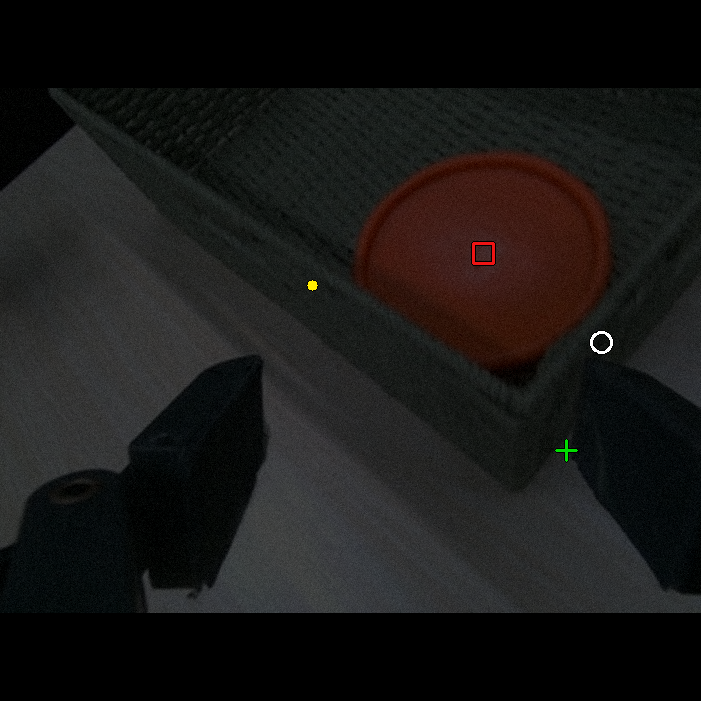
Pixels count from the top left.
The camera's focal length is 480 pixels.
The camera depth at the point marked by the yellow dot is 0.208m.
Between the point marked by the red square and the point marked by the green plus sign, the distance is 0.120m.
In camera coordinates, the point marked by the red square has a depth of 0.278m.
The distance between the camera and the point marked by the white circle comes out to 0.158m.
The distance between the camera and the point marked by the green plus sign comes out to 0.236m.
